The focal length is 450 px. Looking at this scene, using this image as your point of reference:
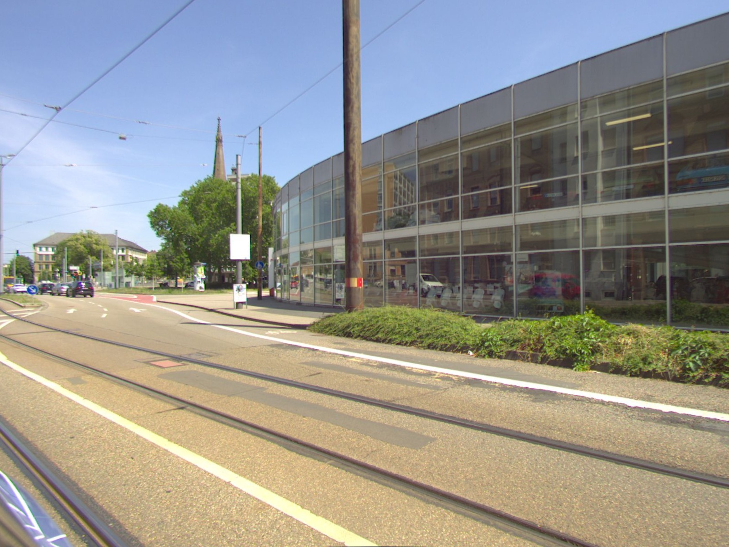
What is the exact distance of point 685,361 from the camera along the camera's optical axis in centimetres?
646

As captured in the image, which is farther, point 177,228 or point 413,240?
point 177,228

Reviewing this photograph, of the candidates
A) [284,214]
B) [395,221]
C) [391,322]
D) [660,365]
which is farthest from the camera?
[284,214]

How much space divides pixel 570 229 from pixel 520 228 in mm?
1465

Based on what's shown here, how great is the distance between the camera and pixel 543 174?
20382 mm

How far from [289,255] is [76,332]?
1372cm

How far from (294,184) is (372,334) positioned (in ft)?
54.8

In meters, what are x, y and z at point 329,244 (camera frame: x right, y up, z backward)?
(-1.68, 1.36, -21.98)

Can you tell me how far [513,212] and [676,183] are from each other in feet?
15.7

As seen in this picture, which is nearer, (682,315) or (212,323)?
(682,315)

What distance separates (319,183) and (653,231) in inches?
599

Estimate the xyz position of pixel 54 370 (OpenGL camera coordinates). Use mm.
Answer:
(-5258, -1597, -7924)

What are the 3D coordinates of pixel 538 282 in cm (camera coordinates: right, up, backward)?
(539, -26, -1384)

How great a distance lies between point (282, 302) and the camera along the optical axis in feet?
94.3

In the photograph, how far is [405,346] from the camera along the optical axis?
10.2 m

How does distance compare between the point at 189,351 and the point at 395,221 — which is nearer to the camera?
the point at 189,351

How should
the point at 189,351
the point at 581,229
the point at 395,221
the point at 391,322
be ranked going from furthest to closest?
the point at 395,221 → the point at 581,229 → the point at 391,322 → the point at 189,351

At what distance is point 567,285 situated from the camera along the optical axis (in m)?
13.6

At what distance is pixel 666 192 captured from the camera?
10.6 metres

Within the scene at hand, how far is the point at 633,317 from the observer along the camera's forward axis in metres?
11.1

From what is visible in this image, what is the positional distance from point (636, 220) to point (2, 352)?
15.5 metres

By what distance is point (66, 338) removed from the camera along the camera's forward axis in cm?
1280

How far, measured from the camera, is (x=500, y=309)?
14.7m
